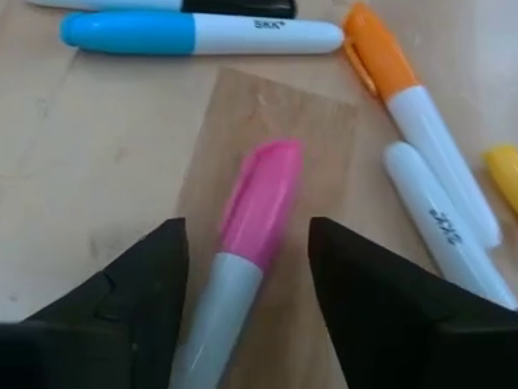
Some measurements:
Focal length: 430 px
<question>To pick up the orange-capped marker located at 371,45, how wide is it across?
A. 2.4 cm B. 1.1 cm</question>
<answer>B</answer>
<question>Could you estimate how far the pink-capped marker located at 257,209 is from the camera?
A. 10.4 cm B. 6.6 cm C. 16.2 cm D. 25.3 cm</question>
<answer>A</answer>
<question>I'm curious how long the orange-capped marker located at 371,45 is.
A. 15.5 cm B. 8.2 cm</question>
<answer>B</answer>
<question>Give the depth of the orange-capped marker located at 371,45 relative to the camera.
A. 13.5 cm B. 27.7 cm</question>
<answer>A</answer>
